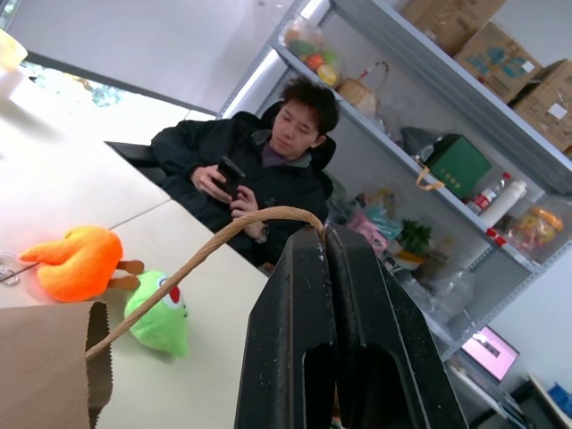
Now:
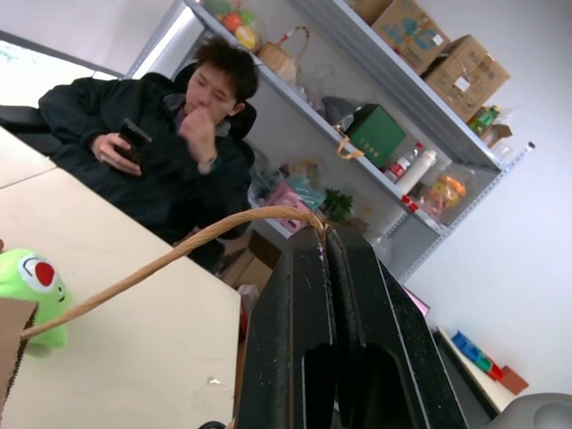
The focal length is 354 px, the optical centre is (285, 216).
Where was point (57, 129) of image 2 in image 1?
[165, 162]
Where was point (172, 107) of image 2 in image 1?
[259, 142]
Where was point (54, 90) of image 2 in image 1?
[163, 132]
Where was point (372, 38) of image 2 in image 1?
[453, 69]
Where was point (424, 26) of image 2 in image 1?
[513, 53]
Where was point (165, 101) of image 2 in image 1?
[253, 137]
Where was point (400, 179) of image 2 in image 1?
[485, 211]
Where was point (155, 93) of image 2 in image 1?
[244, 130]
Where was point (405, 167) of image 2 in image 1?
[490, 199]
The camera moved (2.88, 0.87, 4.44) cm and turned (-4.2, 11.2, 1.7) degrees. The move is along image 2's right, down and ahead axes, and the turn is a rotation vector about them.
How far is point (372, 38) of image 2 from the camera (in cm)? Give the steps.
Same point in image 1: (453, 69)
Lens distortion: small
Corrected for the turn = (453, 69) rotated by (4.2, -11.2, -1.7) degrees = (374, 45)
Parallax in y = 45 − 38 = 7 px, too small to triangulate
Depth by eye ≈ 142.7 cm
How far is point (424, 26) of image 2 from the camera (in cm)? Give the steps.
Same point in image 1: (513, 53)
Lens distortion: small
Corrected for the turn = (513, 53) rotated by (4.2, -11.2, -1.7) degrees = (426, 33)
Parallax in y = 33 − 26 = 7 px, too small to triangulate
Depth by eye ≈ 146.4 cm
